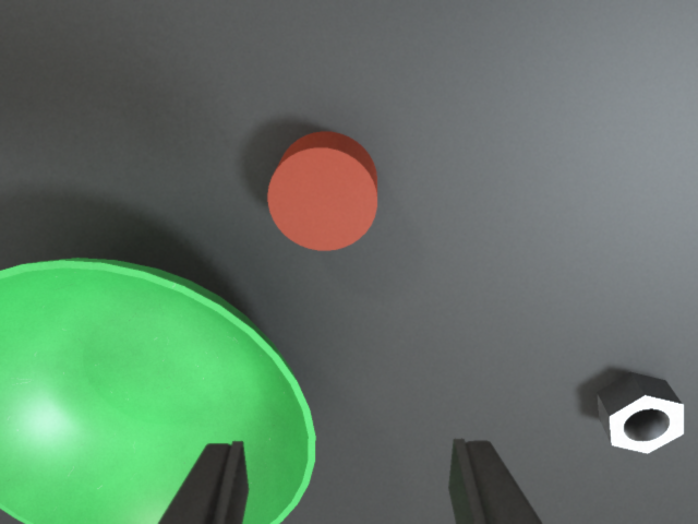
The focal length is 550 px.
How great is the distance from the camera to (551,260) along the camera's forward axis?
0.236 meters

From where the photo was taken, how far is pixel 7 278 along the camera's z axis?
207mm

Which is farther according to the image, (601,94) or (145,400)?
(145,400)

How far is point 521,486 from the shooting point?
0.991ft

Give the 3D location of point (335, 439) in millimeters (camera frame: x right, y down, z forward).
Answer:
(-7, 94, 292)

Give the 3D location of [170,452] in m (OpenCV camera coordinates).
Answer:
(-0.095, 0.101, 0.291)

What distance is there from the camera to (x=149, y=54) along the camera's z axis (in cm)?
20.4

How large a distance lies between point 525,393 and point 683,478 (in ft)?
0.352

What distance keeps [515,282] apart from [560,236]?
2.7 cm

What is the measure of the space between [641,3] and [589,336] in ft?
0.459

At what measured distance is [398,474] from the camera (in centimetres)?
30.2

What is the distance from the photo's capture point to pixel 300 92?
0.208 meters

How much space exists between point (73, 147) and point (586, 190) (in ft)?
0.682

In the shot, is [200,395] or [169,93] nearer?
[169,93]

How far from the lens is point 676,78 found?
0.199 metres

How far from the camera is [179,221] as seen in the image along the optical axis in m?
0.236
